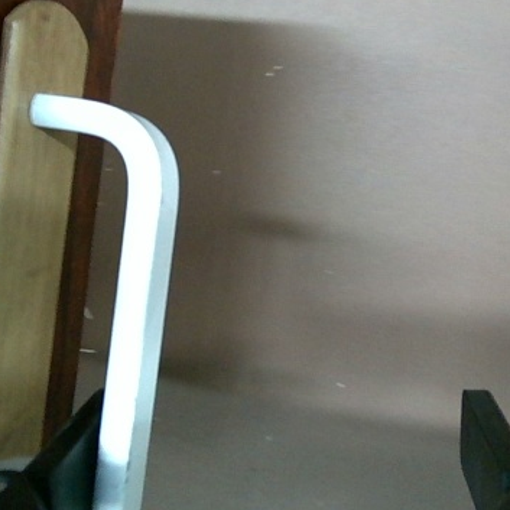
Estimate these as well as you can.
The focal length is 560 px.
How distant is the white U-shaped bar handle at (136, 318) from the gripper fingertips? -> approx. 66 mm
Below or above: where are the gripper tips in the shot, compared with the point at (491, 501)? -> above
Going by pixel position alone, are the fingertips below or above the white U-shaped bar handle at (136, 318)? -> below
